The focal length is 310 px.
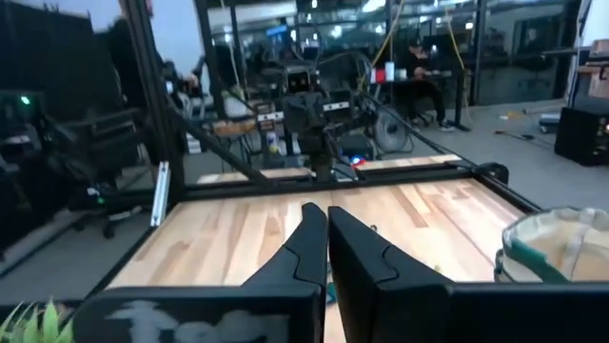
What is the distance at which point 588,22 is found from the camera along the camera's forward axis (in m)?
3.537

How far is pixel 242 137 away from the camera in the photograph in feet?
5.958

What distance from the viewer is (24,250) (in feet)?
6.707

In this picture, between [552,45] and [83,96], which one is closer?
[83,96]

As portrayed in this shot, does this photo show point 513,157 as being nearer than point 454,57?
Yes

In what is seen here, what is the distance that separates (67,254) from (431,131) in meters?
4.002

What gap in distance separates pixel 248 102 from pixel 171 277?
152.6 cm

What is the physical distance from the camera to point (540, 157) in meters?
3.048

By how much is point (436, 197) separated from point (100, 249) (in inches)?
82.82

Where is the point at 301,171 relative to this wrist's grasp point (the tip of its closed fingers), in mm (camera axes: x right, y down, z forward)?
(-16, -14, 748)

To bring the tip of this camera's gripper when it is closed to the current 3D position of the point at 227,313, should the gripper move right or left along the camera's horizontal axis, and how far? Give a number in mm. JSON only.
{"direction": "left", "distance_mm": 19}

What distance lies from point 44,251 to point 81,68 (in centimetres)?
154.1

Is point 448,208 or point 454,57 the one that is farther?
point 454,57

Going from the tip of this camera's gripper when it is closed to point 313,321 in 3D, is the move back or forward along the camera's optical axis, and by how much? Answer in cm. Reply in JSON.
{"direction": "back", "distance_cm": 7.2}

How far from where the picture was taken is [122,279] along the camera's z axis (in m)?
0.491

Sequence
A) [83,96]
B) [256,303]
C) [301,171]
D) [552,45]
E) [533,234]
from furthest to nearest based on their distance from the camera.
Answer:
[552,45] > [83,96] > [301,171] > [533,234] > [256,303]

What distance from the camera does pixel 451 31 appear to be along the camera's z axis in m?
4.303

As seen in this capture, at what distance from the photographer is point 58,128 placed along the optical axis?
2.267ft

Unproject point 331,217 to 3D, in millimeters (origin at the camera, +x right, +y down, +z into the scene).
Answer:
(9, 15, 96)

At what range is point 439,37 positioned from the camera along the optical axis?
4.270 m

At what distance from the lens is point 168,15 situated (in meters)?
3.328

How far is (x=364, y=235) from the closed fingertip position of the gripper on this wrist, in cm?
2.9

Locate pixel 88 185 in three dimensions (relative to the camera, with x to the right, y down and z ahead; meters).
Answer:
(-0.531, 0.040, 0.761)

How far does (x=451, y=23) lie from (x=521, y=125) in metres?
1.664

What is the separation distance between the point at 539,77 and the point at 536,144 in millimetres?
1696

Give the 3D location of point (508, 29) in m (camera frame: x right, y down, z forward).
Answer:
(2.824, -1.922, 4.203)

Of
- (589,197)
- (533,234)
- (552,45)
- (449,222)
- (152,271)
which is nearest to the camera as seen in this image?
(533,234)
